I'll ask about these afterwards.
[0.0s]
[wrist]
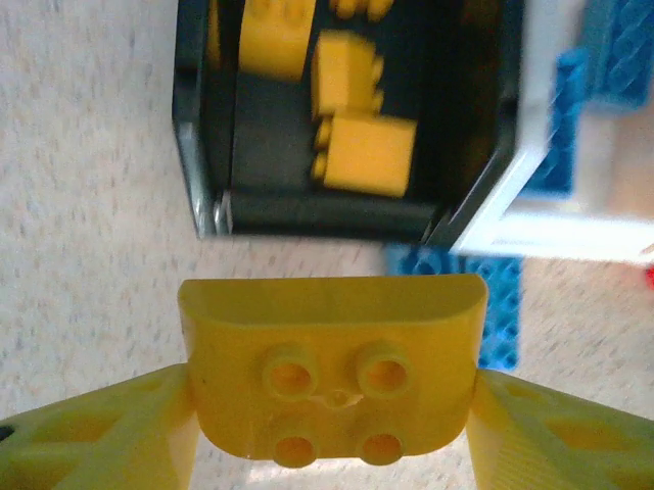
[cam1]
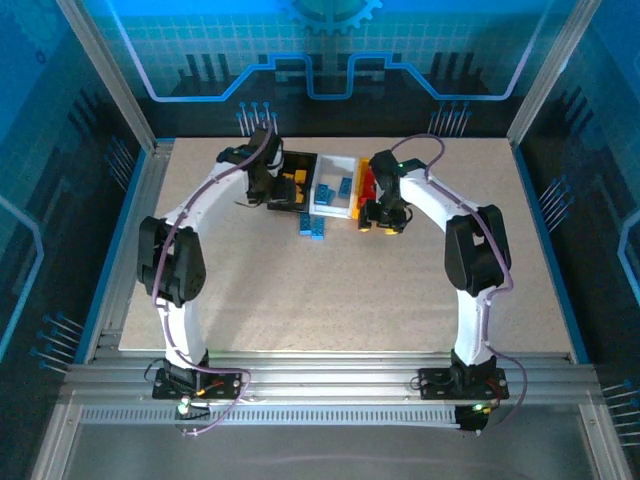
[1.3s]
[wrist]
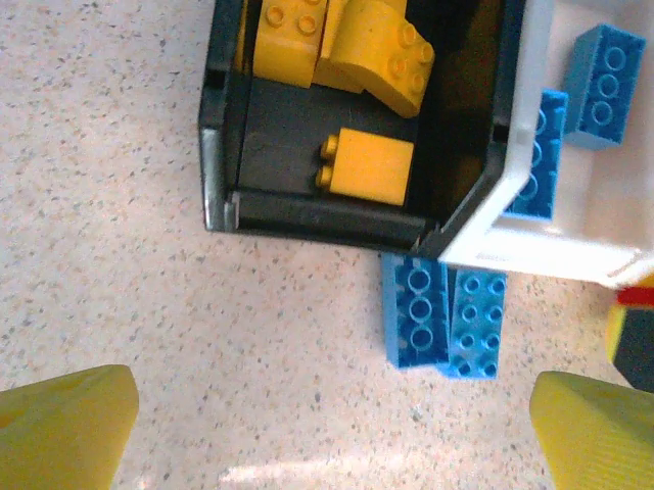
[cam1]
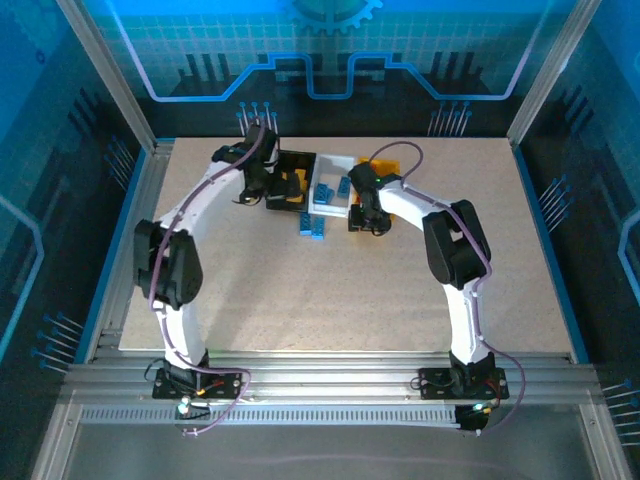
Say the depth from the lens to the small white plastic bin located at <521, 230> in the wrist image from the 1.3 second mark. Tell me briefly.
Somewhere near 0.203 m.
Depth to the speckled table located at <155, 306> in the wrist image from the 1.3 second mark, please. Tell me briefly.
About 0.217 m.
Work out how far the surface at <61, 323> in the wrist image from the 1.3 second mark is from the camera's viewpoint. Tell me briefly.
About 0.210 m from the camera.
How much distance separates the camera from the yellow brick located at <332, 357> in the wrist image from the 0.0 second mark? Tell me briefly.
Depth: 0.072 m.
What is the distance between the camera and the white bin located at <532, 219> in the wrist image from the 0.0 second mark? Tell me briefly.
The depth is 0.183 m.
